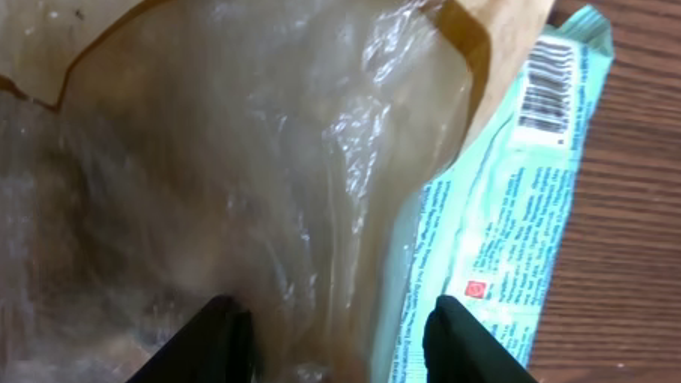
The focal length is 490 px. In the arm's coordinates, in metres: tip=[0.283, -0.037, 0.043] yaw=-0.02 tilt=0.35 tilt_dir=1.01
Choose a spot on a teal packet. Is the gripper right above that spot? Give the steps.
Teal packet: pixel (496, 203)
Going straight down, the gripper lands at: (316, 319)
Gap right in the picture ≈ 0.053 m
Gap up in the picture ≈ 0.015 m
Picture right, in the arm's axes = (cos(yaw), sin(yaw)) = (cos(-0.02), sin(-0.02)) = (1.000, -0.020)
Picture up, in the arm's axes = (-sin(yaw), cos(yaw)) = (0.020, 1.000)
Move = gap right × picture right + gap up × picture up = 0.053 × (1.000, -0.020) + 0.015 × (0.020, 1.000) = (0.053, 0.014) m
Target = tip + move = (0.283, -0.037) + (0.053, 0.014) = (0.336, -0.023) m
Length of the move = √(0.053² + 0.014²) = 0.055 m
Lined up (within 0.02 m)? 0.055 ≥ 0.02, so no
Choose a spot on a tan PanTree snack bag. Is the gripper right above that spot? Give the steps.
Tan PanTree snack bag: pixel (229, 47)
Going straight down, the gripper lands at: (316, 319)
Gap right in the picture ≈ -0.016 m
Gap up in the picture ≈ 0.054 m
Picture right, in the arm's axes = (cos(yaw), sin(yaw)) = (cos(-0.02), sin(-0.02)) = (1.000, -0.020)
Picture up, in the arm's axes = (-sin(yaw), cos(yaw)) = (0.020, 1.000)
Move = gap right × picture right + gap up × picture up = -0.016 × (1.000, -0.020) + 0.054 × (0.020, 1.000) = (-0.015, 0.054) m
Target = tip + move = (0.283, -0.037) + (-0.015, 0.054) = (0.268, 0.017) m
Length of the move = √((-0.015)² + 0.054²) = 0.056 m
Lined up (within 0.02 m)? 0.056 ≥ 0.02, so no
